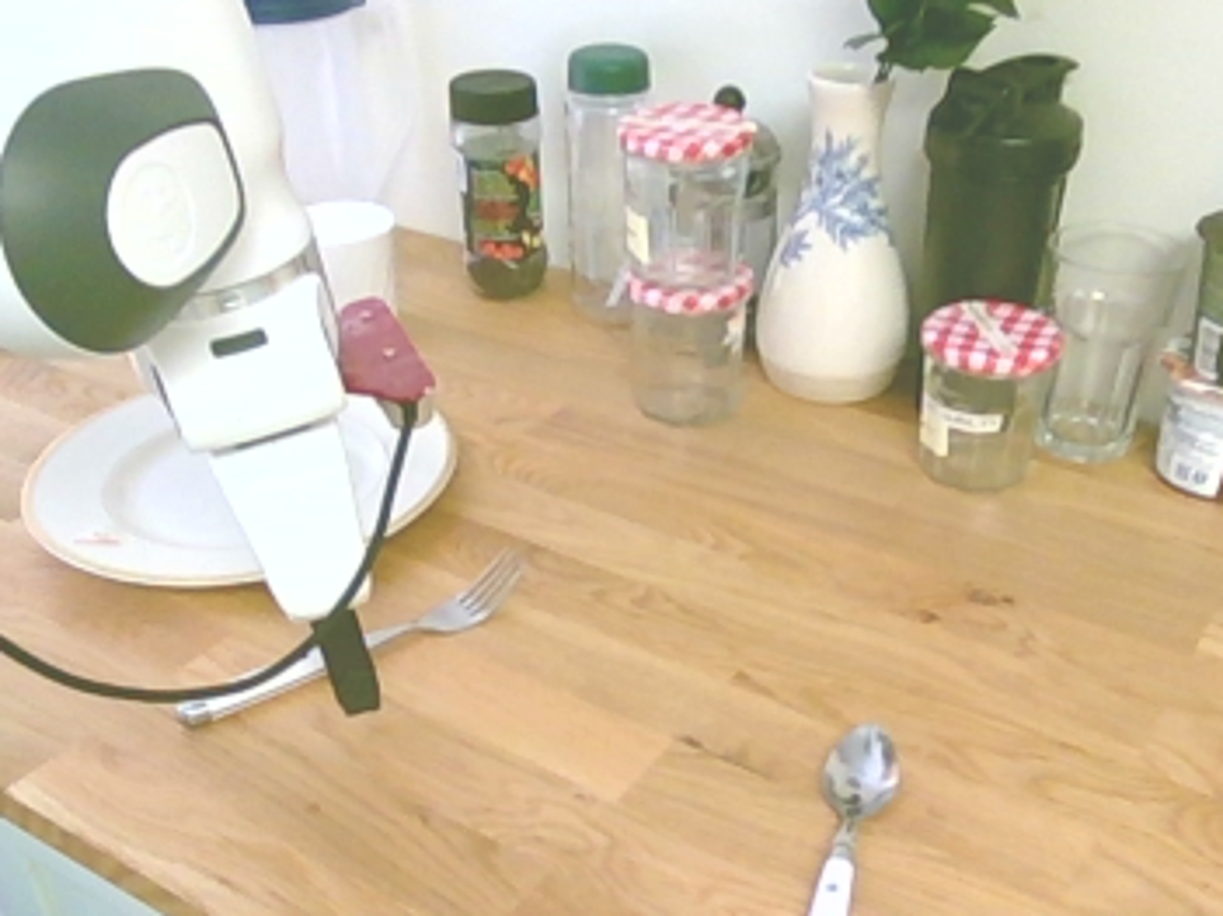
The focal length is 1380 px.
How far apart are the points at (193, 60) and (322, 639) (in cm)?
24.1
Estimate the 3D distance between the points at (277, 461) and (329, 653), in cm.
12.1
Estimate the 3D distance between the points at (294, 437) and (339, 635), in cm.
11.5
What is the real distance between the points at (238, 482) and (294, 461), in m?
0.022
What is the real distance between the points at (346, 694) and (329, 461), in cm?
14.9
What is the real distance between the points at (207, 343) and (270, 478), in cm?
5.8
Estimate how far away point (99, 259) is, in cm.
42.9
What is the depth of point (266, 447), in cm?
52.8
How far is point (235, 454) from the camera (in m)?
0.526
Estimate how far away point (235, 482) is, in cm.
52.4
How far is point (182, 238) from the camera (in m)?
0.456
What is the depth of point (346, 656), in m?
0.629
